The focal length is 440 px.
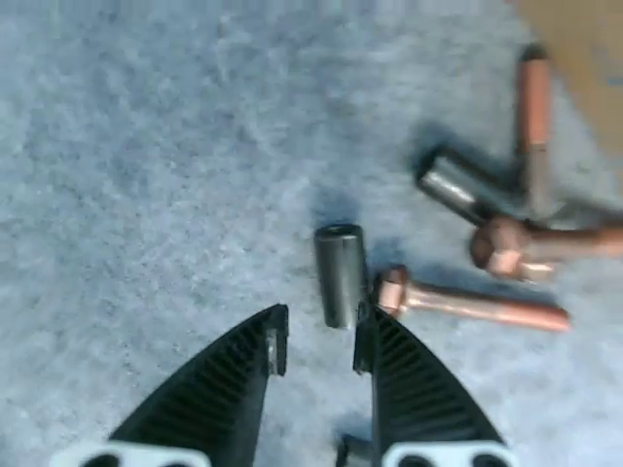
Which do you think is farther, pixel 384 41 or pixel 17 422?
pixel 17 422

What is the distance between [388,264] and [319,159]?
0.153ft

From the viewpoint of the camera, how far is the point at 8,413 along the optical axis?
0.180m

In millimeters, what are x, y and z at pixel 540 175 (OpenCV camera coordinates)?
(73, -19, 147)

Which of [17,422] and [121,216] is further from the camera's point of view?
[17,422]

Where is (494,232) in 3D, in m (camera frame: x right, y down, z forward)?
(0.051, -0.001, 0.132)

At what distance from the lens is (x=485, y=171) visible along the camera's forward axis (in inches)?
5.84

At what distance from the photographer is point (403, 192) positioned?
0.157 metres

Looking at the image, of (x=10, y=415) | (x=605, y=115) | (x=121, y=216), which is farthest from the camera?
(x=10, y=415)

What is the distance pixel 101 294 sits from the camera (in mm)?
166

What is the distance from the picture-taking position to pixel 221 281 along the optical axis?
0.542 ft

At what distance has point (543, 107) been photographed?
0.144 meters

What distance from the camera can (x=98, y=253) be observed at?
0.162 metres

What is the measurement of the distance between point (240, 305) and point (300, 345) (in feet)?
0.093

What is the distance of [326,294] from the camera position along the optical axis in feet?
0.515

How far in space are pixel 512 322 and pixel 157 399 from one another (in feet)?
0.419

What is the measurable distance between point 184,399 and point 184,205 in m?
0.086

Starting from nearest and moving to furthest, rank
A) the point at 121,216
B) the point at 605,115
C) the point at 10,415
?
the point at 605,115
the point at 121,216
the point at 10,415

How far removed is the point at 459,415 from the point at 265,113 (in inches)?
4.34

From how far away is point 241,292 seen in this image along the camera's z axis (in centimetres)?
16.6

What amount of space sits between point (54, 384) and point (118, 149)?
10.0 centimetres

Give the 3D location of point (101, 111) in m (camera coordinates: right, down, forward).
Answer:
(-0.075, -0.042, 0.150)

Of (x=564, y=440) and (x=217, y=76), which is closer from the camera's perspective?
(x=217, y=76)
